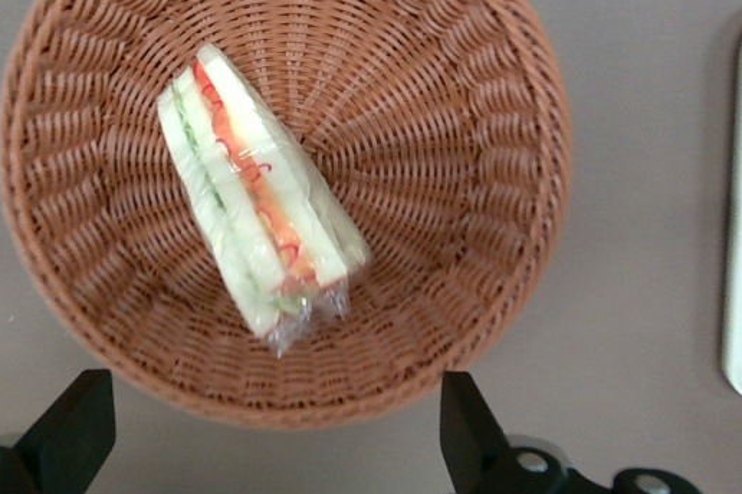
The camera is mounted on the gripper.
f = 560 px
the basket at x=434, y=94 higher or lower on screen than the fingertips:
higher
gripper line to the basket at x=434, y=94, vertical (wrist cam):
up 0.09 m
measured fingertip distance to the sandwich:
0.10 m
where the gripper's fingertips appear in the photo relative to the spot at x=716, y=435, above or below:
above
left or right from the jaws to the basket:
right
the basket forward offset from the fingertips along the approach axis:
0.17 m
